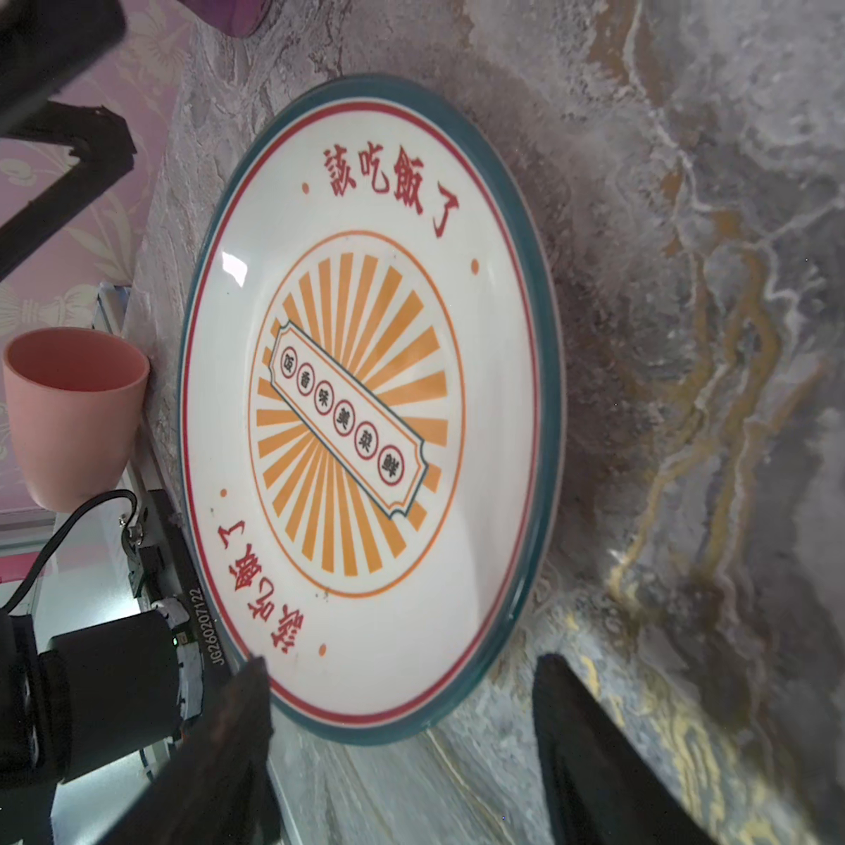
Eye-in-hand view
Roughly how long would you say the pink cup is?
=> From one end to the other, the pink cup is roughly 11.7 centimetres.
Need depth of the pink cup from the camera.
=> The z-distance from the camera to the pink cup is 28.5 centimetres.
